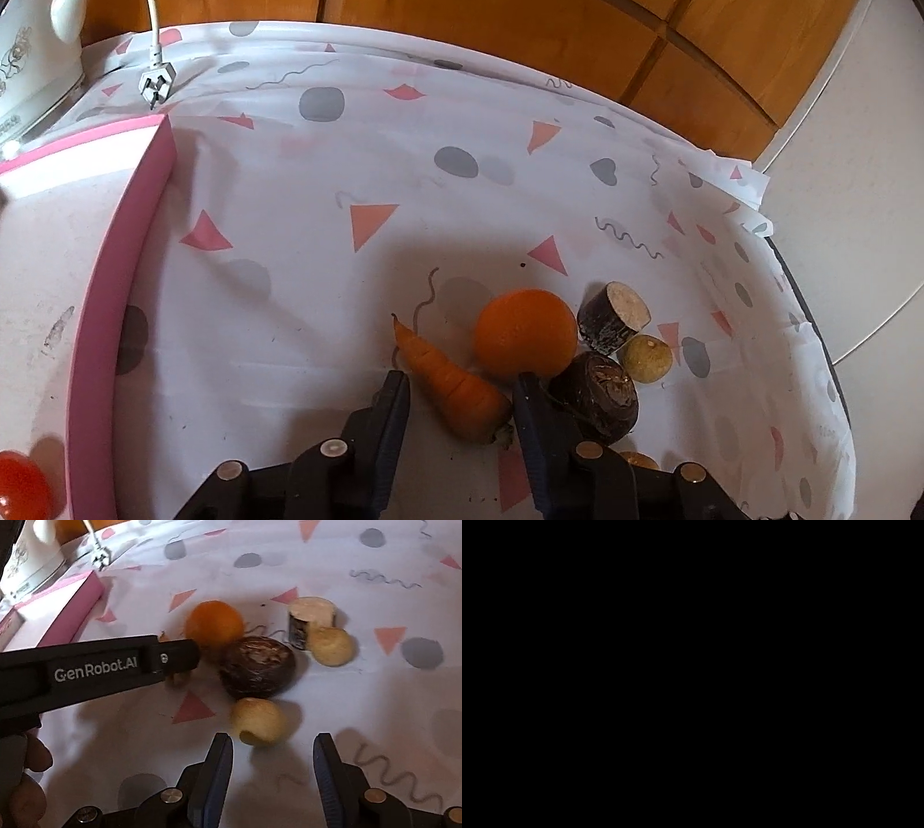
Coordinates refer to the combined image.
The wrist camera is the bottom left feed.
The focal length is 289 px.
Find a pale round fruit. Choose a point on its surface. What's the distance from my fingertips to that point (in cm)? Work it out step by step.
Where the fingertips would meet: pixel (273, 742), depth: about 12.9 cm
Pale round fruit: pixel (260, 718), depth: about 13.6 cm
Ahead = object depth - fingertip depth = 13.6 - 12.9 = 0.7 cm
Right of the fingertips: about -0.6 cm
Down from the fingertips: about -1.0 cm
Distance = sqrt(ahead^2 + right^2 + down^2) = sqrt(0.7^2 + (-0.6)^2 + (-1.0)^2) = 1.4 cm
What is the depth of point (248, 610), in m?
0.234
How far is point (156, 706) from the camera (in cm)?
17.2
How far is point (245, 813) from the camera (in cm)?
11.9
